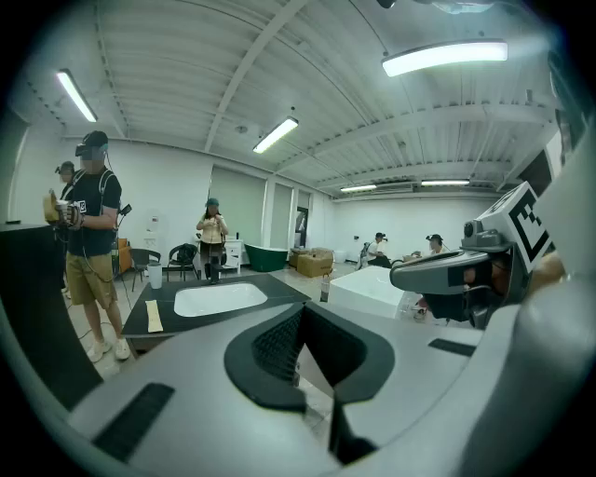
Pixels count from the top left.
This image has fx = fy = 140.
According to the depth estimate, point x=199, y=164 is 2.6 meters from the camera.
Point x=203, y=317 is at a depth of 0.4 meters.
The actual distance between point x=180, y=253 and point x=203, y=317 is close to 2.5 meters.
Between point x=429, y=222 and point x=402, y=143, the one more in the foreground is point x=402, y=143.
